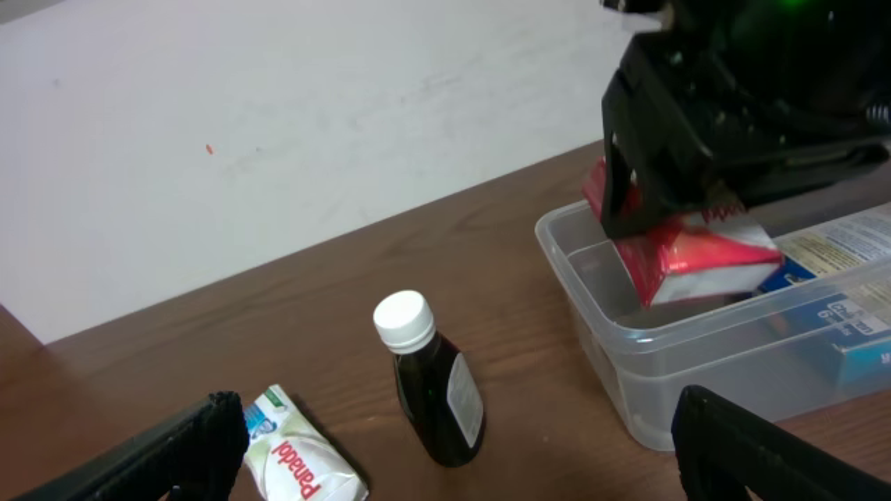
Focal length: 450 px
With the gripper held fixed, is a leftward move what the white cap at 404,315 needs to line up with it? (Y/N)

N

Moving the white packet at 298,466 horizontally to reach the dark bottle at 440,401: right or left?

Right

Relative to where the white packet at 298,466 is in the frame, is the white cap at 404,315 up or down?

Up

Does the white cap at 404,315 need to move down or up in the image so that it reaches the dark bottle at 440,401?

Down

